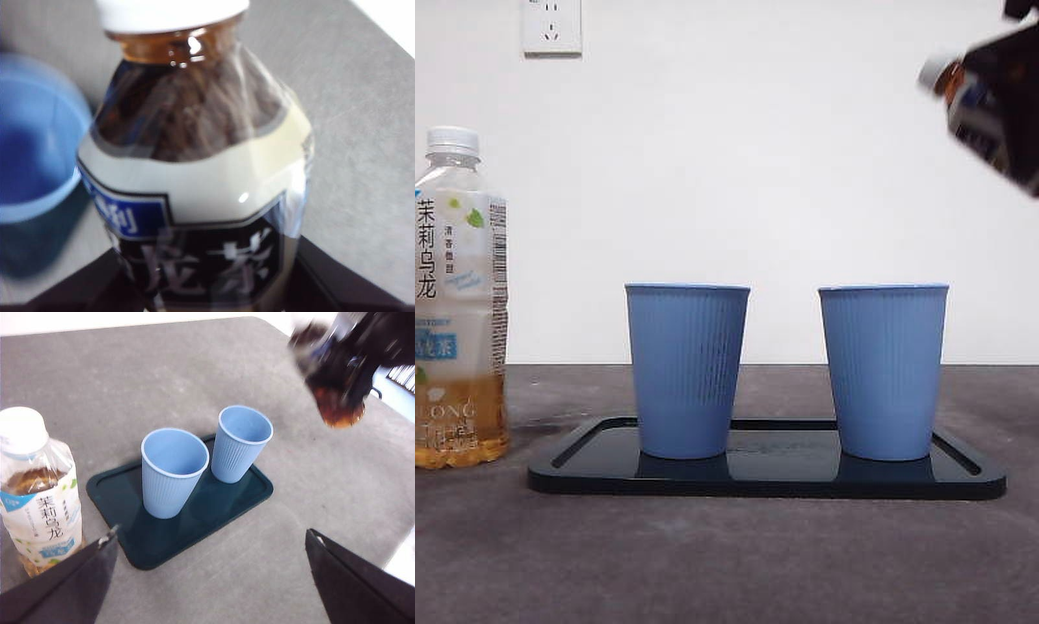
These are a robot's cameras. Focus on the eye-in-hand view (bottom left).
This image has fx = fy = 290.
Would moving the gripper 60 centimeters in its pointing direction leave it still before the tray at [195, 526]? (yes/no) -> No.
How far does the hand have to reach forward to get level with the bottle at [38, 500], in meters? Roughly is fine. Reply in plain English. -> Moving straight along its axis, the tool tip reaches the level of the bottle at [38, 500] after 0.09 meters.
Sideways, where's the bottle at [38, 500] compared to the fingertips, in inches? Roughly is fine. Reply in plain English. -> Lining my fingers up with the bottle at [38, 500] takes a sideways move of 5 inches left.
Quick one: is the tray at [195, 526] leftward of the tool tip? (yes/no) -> Yes.
